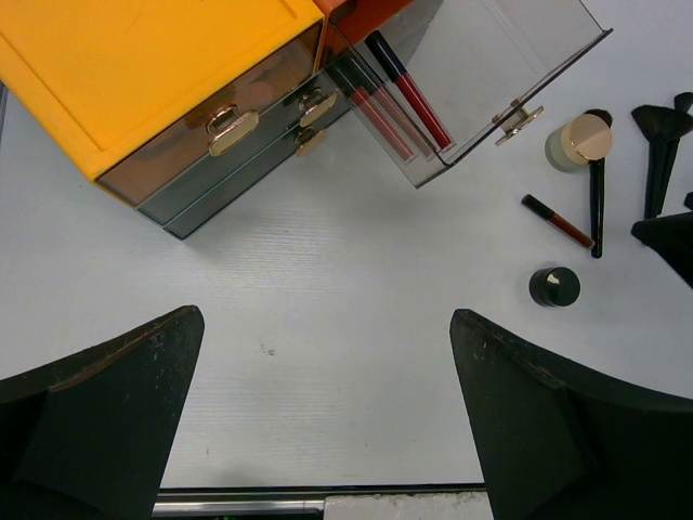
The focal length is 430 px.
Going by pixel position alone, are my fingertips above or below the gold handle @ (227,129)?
In the camera image, the fingertips are below the gold handle @ (227,129).
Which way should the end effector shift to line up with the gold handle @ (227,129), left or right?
It's left for the gold handle @ (227,129).
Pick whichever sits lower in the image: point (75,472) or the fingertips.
Point (75,472) is lower in the image.
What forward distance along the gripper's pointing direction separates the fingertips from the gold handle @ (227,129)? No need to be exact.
6 in in the pointing direction.
